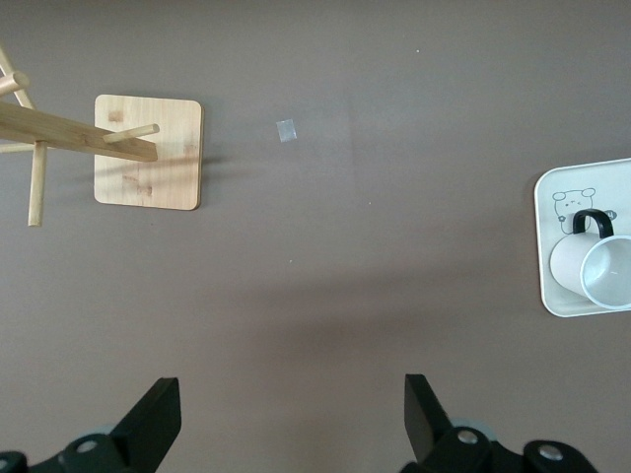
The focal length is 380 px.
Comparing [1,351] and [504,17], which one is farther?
[1,351]

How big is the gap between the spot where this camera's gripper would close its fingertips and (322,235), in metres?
0.413

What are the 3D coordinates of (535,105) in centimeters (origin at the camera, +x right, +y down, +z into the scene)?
(30.7, -19.1, 53.6)

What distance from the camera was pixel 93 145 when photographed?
416 millimetres

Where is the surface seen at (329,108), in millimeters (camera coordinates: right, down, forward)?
(16, -190, 551)

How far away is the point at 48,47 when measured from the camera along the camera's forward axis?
56.2 centimetres

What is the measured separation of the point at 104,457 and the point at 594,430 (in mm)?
720

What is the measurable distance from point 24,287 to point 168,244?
0.819 ft

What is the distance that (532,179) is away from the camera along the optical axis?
0.547 m

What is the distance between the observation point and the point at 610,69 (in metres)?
0.526

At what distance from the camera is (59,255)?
59.6 cm

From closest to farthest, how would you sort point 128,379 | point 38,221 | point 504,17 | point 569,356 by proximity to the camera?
point 38,221
point 504,17
point 569,356
point 128,379

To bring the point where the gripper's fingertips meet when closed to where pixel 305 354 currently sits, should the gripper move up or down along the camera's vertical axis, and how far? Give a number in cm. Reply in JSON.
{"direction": "down", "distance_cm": 11.4}

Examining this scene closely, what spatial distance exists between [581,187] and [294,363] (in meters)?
0.496

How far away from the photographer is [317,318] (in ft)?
1.920

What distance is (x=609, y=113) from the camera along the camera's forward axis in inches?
20.94

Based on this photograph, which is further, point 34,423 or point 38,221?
point 34,423

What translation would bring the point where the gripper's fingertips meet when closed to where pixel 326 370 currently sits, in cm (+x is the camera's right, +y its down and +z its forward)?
(2.3, 13.9, 42.9)

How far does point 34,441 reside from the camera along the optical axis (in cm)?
63.2

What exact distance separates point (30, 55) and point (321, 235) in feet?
1.672

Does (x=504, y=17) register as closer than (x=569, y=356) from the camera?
Yes

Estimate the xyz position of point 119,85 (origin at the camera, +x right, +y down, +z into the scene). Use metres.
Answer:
(-0.295, -0.231, 0.562)

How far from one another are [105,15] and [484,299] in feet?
2.286

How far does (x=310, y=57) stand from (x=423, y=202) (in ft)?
0.869

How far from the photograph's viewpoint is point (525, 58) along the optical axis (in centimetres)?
53.0

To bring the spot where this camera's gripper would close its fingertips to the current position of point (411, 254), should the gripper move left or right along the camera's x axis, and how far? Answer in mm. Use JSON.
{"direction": "right", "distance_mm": 148}

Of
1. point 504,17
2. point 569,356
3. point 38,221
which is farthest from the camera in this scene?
point 569,356
